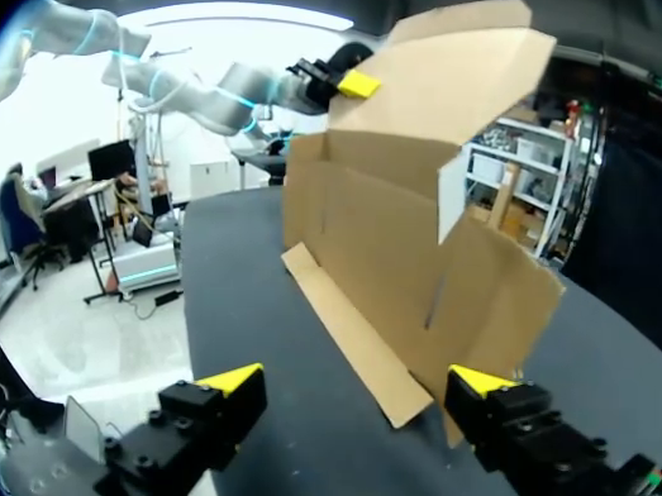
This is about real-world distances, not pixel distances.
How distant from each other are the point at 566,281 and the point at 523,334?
508mm

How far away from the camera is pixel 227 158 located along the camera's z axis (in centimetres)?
264.8

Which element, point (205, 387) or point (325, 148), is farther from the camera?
point (325, 148)

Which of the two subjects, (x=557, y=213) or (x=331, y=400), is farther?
(x=557, y=213)

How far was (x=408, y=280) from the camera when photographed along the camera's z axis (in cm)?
19.9

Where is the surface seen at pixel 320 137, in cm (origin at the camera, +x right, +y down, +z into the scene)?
(-1.4, -13.2, 29.6)

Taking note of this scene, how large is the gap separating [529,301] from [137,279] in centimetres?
180.1

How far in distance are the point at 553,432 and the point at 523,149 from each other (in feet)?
9.36

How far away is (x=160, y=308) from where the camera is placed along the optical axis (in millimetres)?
1354

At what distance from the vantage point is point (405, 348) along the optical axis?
0.21 meters

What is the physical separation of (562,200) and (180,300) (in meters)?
3.37

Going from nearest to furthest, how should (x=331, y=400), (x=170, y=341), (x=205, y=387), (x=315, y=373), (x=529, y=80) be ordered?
(x=205, y=387) → (x=529, y=80) → (x=331, y=400) → (x=315, y=373) → (x=170, y=341)

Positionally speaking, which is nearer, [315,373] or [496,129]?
[315,373]

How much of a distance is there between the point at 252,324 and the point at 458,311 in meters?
0.21

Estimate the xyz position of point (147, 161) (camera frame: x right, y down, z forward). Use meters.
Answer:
(-1.227, -0.595, 1.387)

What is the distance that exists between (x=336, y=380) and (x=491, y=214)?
8.495 feet

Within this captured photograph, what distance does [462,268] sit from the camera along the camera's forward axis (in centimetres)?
14.8

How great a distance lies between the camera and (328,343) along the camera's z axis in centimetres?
25.3

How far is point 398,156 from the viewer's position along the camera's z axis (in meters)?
0.19

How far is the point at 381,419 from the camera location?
17.5cm

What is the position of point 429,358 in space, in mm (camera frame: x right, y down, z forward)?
(77, 87, 185)

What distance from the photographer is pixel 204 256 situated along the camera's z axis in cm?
40.0

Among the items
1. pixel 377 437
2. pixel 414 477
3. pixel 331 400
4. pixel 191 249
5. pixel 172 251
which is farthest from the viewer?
pixel 172 251
